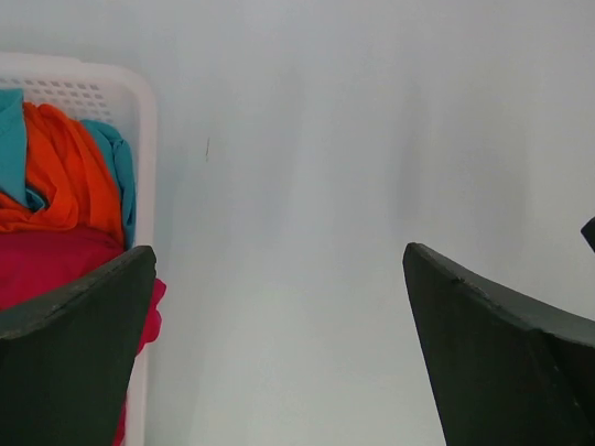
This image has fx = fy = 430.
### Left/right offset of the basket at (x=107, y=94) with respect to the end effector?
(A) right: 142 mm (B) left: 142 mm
(B) left: 142 mm

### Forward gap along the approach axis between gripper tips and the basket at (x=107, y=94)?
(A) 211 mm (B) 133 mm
(A) 211 mm

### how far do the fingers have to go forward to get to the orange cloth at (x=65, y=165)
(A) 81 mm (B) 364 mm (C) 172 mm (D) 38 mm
(C) 172 mm

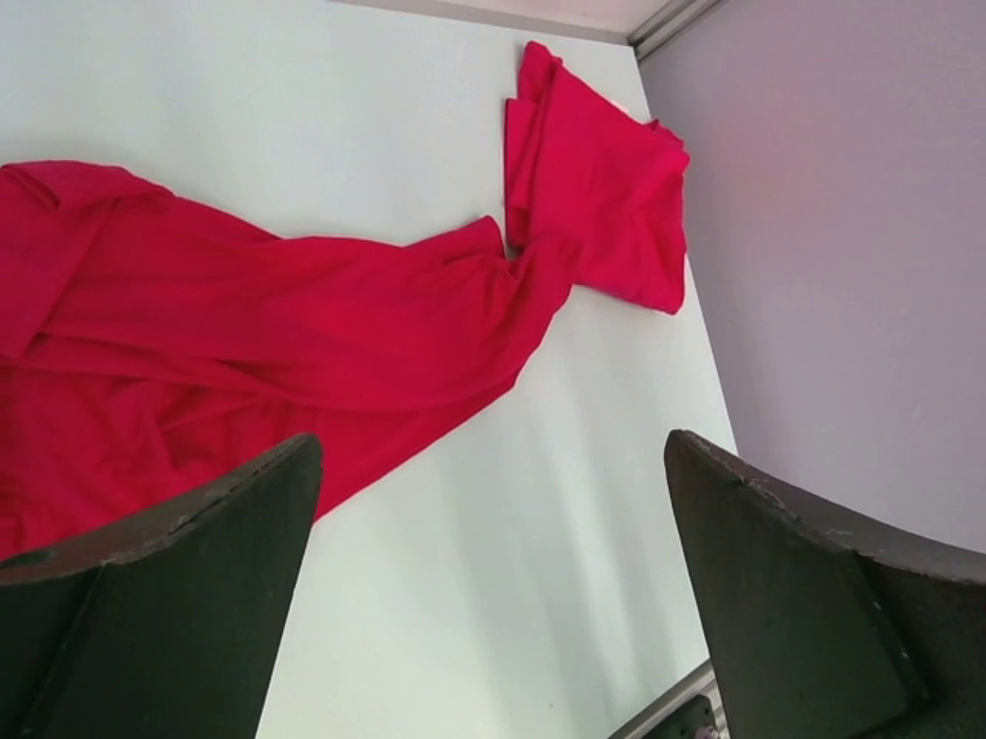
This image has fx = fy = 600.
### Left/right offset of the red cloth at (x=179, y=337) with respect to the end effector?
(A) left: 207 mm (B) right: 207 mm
(A) left: 207 mm

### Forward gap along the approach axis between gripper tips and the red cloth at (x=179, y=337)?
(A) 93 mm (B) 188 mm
(B) 188 mm

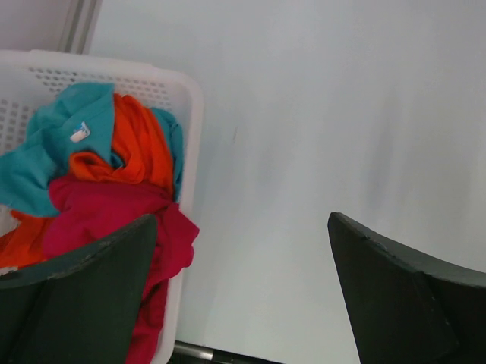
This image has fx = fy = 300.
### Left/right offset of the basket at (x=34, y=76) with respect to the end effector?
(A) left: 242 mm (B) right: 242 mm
(A) left: 242 mm

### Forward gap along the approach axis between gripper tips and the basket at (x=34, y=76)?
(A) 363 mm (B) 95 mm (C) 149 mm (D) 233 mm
(D) 233 mm

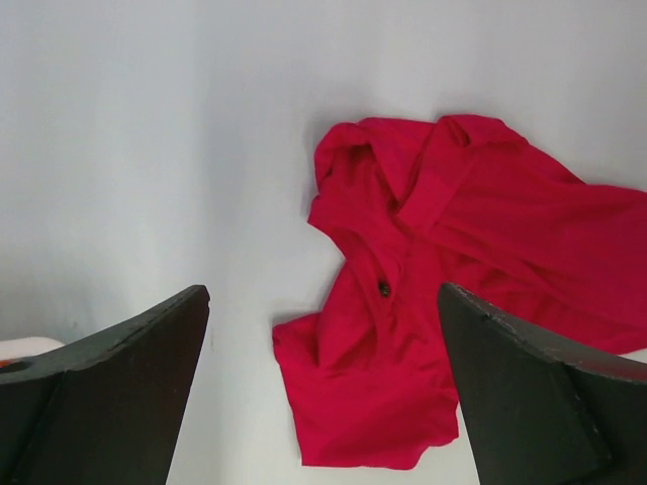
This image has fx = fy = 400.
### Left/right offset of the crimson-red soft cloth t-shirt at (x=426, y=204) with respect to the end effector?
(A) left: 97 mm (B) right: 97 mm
(B) right: 97 mm

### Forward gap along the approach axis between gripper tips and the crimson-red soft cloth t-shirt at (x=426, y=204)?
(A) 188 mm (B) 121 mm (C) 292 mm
(A) 188 mm

